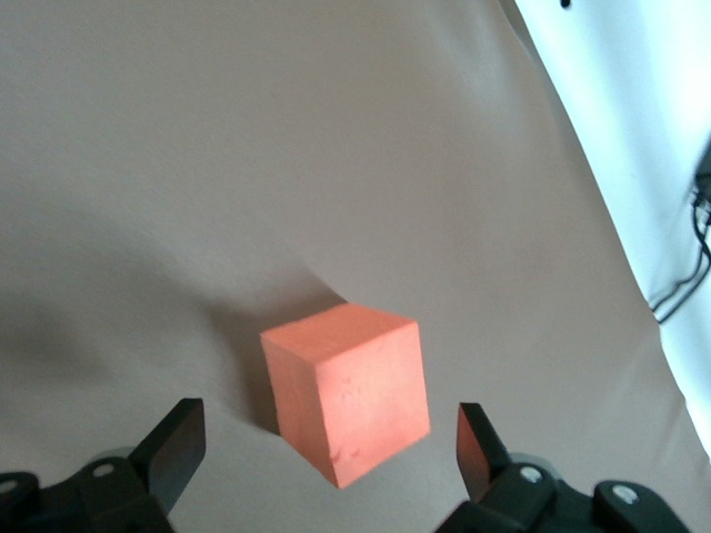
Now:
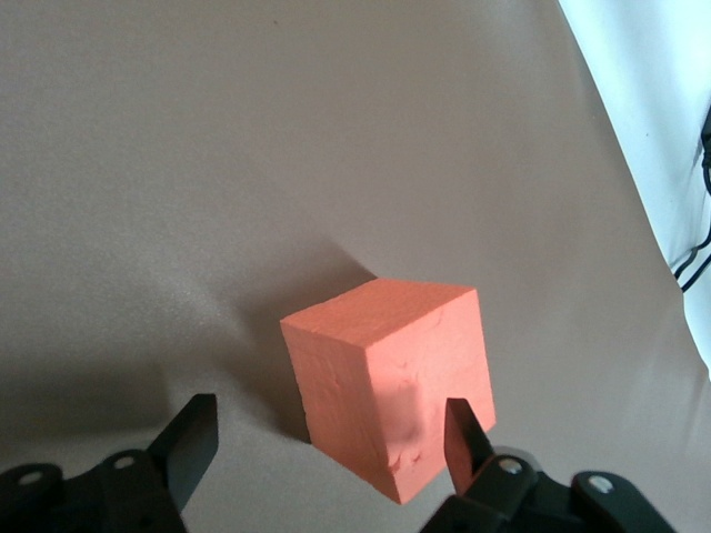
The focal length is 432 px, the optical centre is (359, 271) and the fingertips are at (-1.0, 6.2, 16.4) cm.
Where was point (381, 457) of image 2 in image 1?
[325, 451]
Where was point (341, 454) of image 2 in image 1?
[300, 446]
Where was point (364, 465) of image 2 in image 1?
[315, 456]
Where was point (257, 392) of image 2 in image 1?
[238, 390]
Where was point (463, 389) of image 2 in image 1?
[401, 402]
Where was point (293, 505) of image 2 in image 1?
[262, 484]
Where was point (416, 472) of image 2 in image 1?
[353, 464]
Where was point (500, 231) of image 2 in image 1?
[468, 265]
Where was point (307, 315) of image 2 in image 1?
[282, 332]
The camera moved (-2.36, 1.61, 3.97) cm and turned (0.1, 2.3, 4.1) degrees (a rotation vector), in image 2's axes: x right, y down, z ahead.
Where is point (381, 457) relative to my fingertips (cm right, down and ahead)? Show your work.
In image 1: (325, 451)
Lens distortion: small
Without the rotation = (325, 451) rotated by (-0.1, -2.3, -4.1) degrees = (321, 455)
Disparity in x = 321 - 381 = -60 px
Pixels from centre = 321 - 359 = -38 px
Depth = (focal length * move right - pixels from centre * move ahead) / disparity = (432 * (-2.36) - (-38) * 3.97) / (-60) = (-1019.52 - (-150.86)) / (-60) = -868.66 / (-60) = 14.5 cm
Right of the camera = (x - centre x) * depth / focal length = (381 - 359) * 14.5 / 432 = 0.7 cm
Down from the camera = (y - centre y) * depth / focal length = (457 - 271) * 14.5 / 432 = 6.2 cm
From the fingertips = (right, down, depth) - fingertips = (0.7, 6.2, 14.5) - (-1.0, 6.2, 16.4) = (1.7, 0.0, -1.9) cm
Between the fingers? yes
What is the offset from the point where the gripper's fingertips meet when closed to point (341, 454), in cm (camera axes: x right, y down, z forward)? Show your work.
In image 1: (300, 446)
Lens distortion: small
Without the rotation = (300, 446) rotated by (-0.1, -2.3, -4.1) degrees = (295, 452)
Disparity in x = 295 - 341 = -46 px
Pixels from centre = 295 - 359 = -64 px
Depth = (focal length * move right - pixels from centre * move ahead) / disparity = (432 * (-2.36) - (-64) * 3.97) / (-46) = (-1019.52 - (-254.08)) / (-46) = -765.44 / (-46) = 16.6 cm
Right of the camera = (x - centre x) * depth / focal length = (341 - 359) * 16.6 / 432 = -0.7 cm
Down from the camera = (y - centre y) * depth / focal length = (454 - 271) * 16.6 / 432 = 7.0 cm
From the fingertips = (right, down, depth) - fingertips = (-0.7, 7.0, 16.6) - (-1.0, 6.2, 16.4) = (0.3, 0.8, 0.2) cm
Between the fingers? yes
